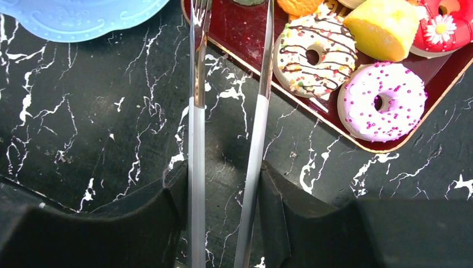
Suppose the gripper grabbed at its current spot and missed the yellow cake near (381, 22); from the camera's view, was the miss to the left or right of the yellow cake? Left.
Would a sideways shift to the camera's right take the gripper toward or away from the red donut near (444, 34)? Toward.
